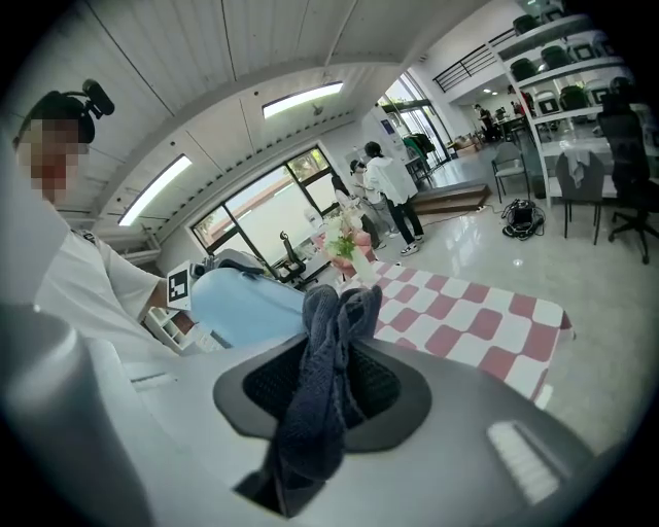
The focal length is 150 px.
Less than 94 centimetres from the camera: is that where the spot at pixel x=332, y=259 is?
No
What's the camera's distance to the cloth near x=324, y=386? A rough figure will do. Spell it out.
Eight centimetres
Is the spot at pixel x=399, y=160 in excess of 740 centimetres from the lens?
No
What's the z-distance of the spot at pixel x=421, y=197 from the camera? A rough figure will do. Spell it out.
Two hundred ninety-eight centimetres
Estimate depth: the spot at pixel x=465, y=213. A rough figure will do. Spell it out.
One hundred eighty-nine centimetres
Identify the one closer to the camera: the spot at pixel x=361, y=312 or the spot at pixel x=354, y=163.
The spot at pixel x=361, y=312
